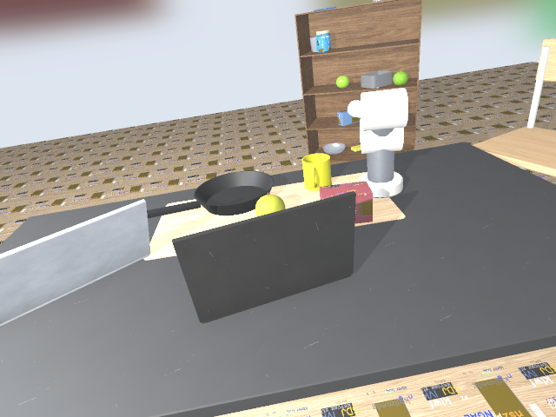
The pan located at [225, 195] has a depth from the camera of 1.100 metres.
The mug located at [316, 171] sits 1.019 metres from the camera.
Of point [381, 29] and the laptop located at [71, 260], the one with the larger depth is point [381, 29].
